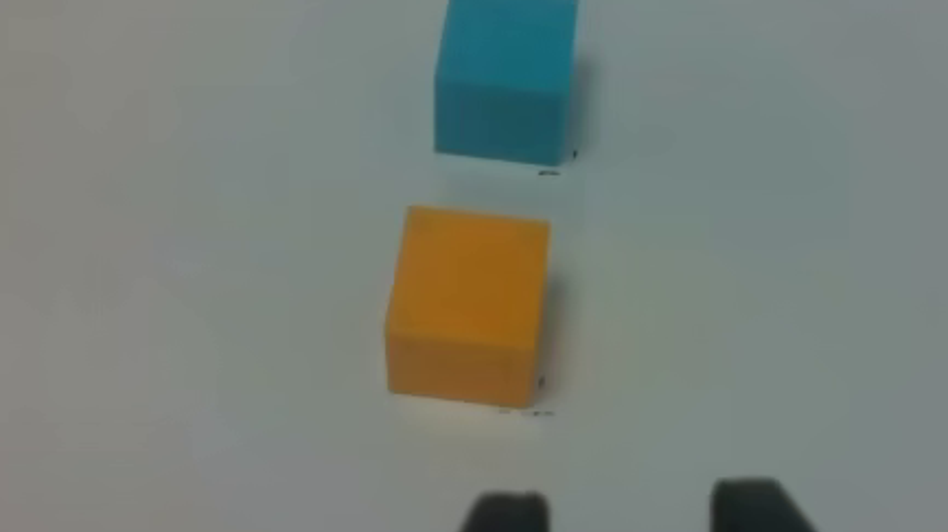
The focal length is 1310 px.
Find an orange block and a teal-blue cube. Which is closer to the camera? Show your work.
Orange block: pixel (469, 279), depth ≈ 35.5 cm
Teal-blue cube: pixel (504, 84), depth ≈ 39.2 cm
Compare the depths: 35.5 < 39.2
Answer: orange block
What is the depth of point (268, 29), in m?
0.449
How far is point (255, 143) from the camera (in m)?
0.422
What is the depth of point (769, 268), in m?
0.406
